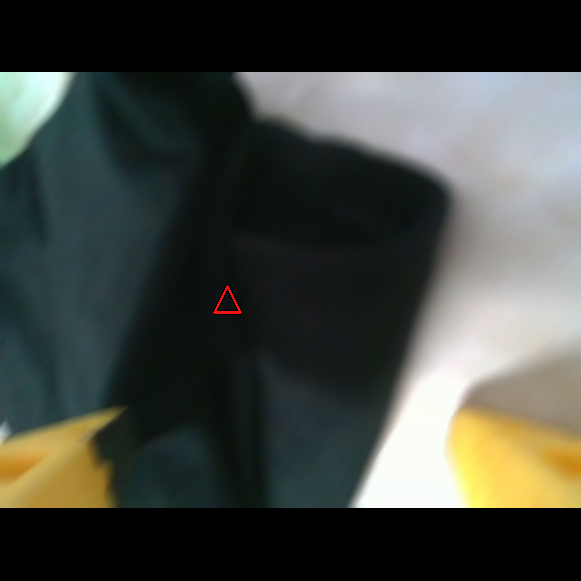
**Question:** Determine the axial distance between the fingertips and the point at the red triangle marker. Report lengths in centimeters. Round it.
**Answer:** About 4 cm.

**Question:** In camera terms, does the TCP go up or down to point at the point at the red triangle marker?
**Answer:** Go up.

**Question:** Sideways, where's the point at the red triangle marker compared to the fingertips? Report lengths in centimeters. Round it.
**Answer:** It comes to 2 cm to the left.

